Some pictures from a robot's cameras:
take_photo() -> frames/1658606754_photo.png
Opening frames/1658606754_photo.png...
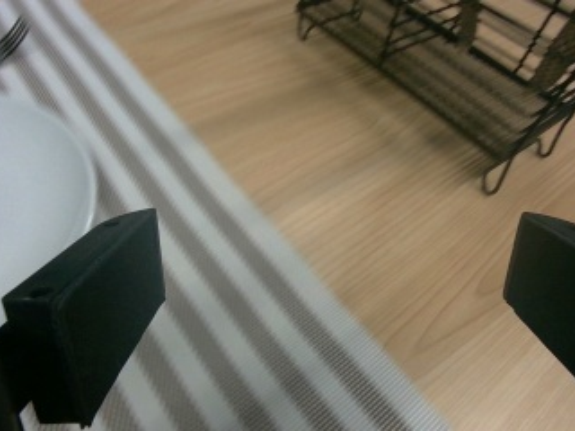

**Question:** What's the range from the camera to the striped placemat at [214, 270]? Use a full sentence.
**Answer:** The range from the camera to the striped placemat at [214, 270] is 8.2 inches.

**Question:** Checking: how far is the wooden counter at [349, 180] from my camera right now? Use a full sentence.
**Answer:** The wooden counter at [349, 180] lies at roughly 9.8 inches from the camera.

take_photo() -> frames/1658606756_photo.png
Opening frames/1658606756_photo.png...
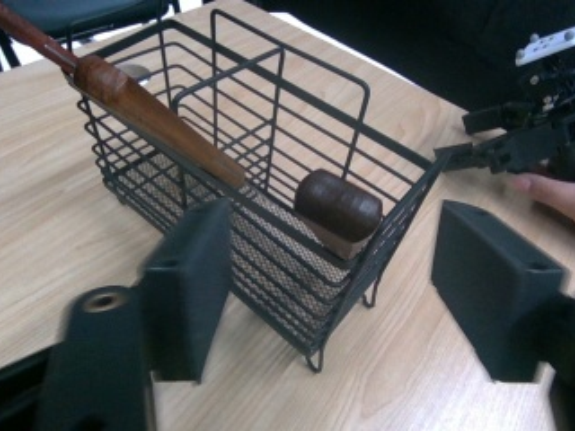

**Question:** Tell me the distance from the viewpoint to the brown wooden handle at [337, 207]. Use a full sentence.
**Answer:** Looking through the camera, the brown wooden handle at [337, 207] is about 7.4 inches away.

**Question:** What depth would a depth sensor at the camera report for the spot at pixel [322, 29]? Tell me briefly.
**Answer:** The spot at pixel [322, 29] sits 64.1 inches from the camera.

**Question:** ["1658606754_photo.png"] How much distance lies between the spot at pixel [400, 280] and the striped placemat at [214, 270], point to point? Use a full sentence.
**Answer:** The spot at pixel [400, 280] and the striped placemat at [214, 270] are 3.9 inches apart.

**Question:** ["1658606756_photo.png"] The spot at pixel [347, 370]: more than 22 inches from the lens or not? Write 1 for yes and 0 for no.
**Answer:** 0

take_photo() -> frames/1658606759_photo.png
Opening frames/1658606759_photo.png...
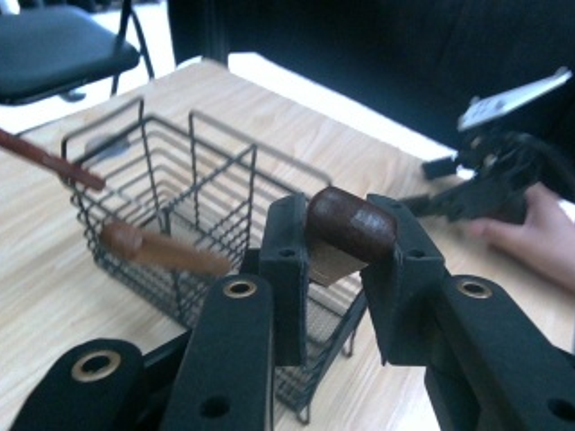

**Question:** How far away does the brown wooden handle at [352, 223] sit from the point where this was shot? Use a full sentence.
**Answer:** The distance between the camera and the brown wooden handle at [352, 223] comes out to 3.2 inches.

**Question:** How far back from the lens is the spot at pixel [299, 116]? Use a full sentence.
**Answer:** The depth at the spot at pixel [299, 116] is 21.6 inches.

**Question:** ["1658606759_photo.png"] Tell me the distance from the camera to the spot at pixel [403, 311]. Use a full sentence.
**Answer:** The estimated depth of the spot at pixel [403, 311] from the camera is 3.2 inches.

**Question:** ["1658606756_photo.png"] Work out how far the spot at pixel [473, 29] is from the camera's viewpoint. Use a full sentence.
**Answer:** The depth at the spot at pixel [473, 29] is 45.1 inches.

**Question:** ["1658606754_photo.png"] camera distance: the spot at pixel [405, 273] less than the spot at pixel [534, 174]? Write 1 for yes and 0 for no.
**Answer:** 1

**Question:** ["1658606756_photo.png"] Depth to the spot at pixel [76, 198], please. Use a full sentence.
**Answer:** Relative to the camera, the spot at pixel [76, 198] sits at a depth of 12.5 inches.

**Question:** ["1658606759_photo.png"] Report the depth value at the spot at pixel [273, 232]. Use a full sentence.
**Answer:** The spot at pixel [273, 232] appears at a camera distance of 3.5 inches.

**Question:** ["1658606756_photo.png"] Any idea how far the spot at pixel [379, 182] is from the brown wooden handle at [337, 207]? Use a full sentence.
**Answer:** distance from the spot at pixel [379, 182] to the brown wooden handle at [337, 207] is roughly 7.7 inches

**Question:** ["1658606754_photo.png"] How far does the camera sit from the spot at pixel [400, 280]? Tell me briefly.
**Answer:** The spot at pixel [400, 280] sits 8.3 inches from the camera.

